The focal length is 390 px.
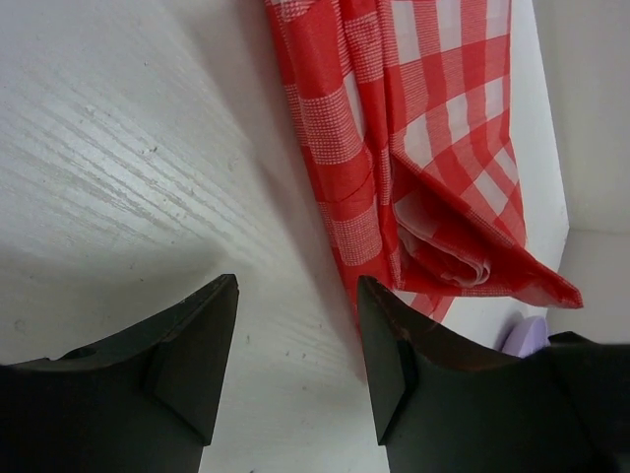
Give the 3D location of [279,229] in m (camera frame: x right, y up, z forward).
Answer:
(-0.018, 0.006, 0.182)

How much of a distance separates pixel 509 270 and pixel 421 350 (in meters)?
0.145

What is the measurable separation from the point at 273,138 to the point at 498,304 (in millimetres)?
387

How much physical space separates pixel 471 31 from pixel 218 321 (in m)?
0.249

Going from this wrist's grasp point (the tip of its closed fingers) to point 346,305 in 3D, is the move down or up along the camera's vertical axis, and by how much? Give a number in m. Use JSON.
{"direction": "down", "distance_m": 0.022}

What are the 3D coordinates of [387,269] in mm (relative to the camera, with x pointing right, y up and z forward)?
(36, -14, 200)

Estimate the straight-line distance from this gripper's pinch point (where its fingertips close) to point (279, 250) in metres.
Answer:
0.039

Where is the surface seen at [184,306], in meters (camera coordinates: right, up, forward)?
(-0.037, -0.018, 0.107)

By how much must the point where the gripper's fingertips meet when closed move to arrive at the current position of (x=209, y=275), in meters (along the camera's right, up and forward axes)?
(-0.039, 0.003, 0.008)

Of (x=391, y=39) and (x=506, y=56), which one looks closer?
(x=391, y=39)

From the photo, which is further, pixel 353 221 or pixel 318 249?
pixel 318 249

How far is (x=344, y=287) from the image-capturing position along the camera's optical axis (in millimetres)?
225

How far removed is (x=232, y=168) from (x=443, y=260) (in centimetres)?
12.0

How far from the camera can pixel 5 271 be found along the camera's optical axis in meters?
0.108

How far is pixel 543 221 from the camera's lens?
57.0 centimetres

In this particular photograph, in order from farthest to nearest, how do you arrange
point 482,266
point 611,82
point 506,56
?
point 611,82
point 506,56
point 482,266

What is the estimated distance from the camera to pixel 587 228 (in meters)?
0.775

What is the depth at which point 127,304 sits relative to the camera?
0.135m

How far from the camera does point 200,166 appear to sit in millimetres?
148

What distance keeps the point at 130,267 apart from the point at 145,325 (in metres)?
0.048

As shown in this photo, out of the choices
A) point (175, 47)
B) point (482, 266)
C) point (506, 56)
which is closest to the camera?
point (175, 47)

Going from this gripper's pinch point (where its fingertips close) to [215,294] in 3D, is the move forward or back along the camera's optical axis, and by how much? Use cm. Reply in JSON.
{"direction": "back", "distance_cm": 3.0}

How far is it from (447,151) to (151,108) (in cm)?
17.8

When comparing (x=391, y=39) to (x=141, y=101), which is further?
(x=391, y=39)

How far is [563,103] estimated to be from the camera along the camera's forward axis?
1.738 ft

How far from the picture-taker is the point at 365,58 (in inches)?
5.93

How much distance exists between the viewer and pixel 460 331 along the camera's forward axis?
0.374m
